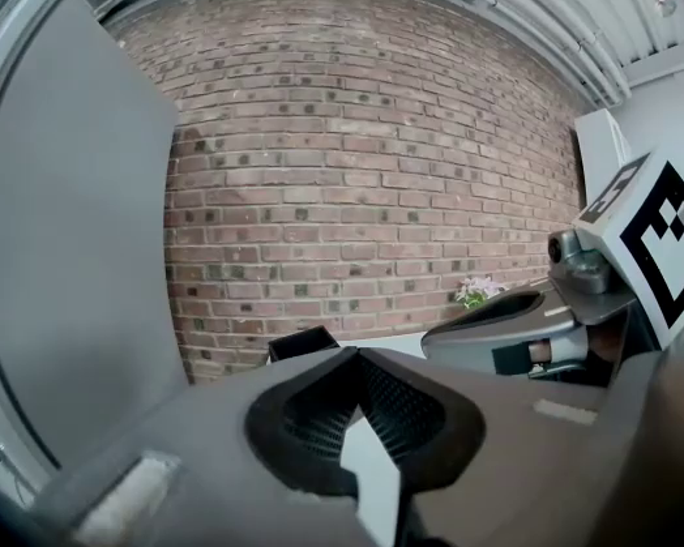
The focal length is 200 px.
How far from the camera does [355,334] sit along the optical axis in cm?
65.0

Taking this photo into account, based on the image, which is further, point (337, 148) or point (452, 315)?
point (452, 315)

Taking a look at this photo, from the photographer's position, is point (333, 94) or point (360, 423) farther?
point (333, 94)

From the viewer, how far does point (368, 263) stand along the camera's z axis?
0.61m

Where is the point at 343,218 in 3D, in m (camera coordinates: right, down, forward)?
(0.005, -0.165, 0.576)

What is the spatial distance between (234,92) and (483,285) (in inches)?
41.95

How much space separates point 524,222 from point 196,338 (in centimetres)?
139.0

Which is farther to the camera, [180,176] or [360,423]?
[180,176]

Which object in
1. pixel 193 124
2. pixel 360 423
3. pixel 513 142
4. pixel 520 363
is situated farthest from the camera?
pixel 513 142

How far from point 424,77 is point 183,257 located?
1079mm

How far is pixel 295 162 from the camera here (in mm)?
527

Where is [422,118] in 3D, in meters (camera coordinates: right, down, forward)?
(0.280, -0.544, 0.538)

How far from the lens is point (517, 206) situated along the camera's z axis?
0.65m

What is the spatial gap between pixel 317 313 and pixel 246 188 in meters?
0.44

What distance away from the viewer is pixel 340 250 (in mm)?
593

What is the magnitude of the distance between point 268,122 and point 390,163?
413 mm

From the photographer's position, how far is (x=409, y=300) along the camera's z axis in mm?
652

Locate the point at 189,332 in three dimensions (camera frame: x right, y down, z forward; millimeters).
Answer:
(-519, 210, 582)

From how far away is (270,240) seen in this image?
1.846ft

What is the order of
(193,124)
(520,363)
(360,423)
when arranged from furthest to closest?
(193,124)
(360,423)
(520,363)

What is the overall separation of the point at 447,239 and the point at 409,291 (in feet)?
0.75

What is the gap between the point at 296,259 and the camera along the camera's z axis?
22.91 inches

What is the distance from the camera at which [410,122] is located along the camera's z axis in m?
0.54
